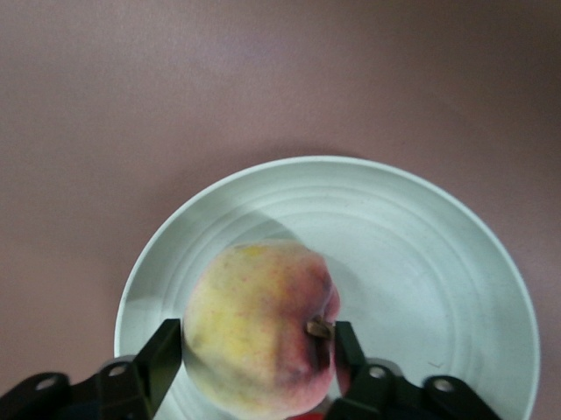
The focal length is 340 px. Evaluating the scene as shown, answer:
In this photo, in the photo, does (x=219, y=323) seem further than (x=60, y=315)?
No

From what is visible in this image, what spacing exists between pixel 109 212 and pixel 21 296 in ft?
0.276

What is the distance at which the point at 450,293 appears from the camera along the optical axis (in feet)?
0.637

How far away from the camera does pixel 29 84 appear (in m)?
0.195

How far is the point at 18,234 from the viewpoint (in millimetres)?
210

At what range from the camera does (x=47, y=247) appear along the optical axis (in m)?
0.210

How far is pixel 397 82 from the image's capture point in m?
0.184

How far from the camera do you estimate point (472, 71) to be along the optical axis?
7.11 inches

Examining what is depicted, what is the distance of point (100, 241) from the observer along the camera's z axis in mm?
207

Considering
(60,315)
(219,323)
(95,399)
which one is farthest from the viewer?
(60,315)

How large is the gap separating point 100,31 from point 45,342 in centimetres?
19.7

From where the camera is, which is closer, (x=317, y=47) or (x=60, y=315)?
(x=317, y=47)

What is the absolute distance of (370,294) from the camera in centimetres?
19.8

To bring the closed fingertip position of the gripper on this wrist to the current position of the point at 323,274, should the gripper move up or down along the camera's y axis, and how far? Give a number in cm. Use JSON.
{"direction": "up", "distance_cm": 3.3}

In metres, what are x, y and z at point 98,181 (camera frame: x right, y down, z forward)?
(-0.110, -0.018, 0.202)

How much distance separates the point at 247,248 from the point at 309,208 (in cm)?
5.7

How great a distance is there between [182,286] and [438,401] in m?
0.150

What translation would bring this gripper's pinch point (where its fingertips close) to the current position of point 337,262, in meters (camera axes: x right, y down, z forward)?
(0.042, -0.030, 0.033)

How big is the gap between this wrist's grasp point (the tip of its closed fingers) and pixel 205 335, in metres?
0.040

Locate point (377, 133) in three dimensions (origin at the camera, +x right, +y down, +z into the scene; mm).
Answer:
(53, -43, 188)

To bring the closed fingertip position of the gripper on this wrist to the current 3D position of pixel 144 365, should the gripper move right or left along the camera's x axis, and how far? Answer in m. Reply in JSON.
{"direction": "left", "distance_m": 0.038}

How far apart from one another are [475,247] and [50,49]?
263 millimetres

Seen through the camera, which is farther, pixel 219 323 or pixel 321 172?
pixel 321 172

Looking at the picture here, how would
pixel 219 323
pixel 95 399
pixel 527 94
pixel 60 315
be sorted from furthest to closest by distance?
pixel 60 315 → pixel 527 94 → pixel 219 323 → pixel 95 399

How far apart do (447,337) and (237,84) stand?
19.1 cm

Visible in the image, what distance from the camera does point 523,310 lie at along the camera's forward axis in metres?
0.181

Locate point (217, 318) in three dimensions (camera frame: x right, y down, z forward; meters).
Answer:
(-0.025, 0.041, 0.130)
